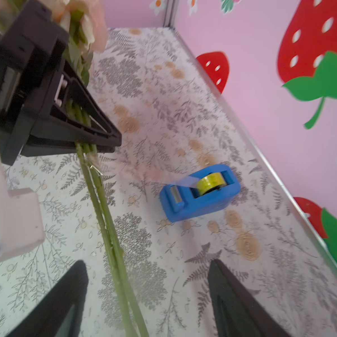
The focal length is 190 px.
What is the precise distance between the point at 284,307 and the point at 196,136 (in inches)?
11.48

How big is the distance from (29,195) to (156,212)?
225 mm

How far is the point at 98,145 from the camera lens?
6.50 inches

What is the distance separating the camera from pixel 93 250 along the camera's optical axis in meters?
0.256

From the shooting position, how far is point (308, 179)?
0.372 meters

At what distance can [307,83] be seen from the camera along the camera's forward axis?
34.6 cm

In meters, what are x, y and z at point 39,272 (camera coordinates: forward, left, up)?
(0.227, 0.167, -0.125)

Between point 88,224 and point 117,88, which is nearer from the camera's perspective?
point 88,224

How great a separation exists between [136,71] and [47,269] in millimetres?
440

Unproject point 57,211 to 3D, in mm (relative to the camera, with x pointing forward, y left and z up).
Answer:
(268, 168, -60)

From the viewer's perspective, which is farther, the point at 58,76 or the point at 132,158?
the point at 132,158

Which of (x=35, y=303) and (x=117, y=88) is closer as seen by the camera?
(x=35, y=303)

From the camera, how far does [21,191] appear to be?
92 mm

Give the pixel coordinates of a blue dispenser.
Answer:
(199, 192)

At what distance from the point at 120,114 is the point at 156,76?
162mm

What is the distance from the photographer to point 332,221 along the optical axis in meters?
0.350

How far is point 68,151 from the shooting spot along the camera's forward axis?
6.01 inches

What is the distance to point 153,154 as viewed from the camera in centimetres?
36.0
